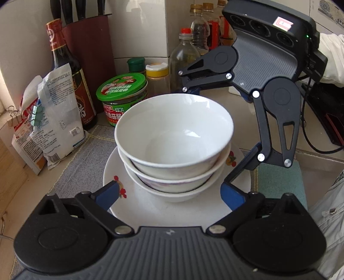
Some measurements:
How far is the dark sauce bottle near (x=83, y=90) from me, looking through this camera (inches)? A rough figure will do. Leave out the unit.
10
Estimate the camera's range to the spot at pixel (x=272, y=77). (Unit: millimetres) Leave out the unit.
127
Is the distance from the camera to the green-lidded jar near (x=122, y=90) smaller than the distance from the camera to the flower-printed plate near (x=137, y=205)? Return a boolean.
False
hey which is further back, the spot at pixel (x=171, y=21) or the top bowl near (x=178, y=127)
spot at pixel (x=171, y=21)
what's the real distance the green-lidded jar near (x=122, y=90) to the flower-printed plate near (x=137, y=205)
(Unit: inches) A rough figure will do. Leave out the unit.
8
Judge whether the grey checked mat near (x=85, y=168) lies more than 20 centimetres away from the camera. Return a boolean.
True
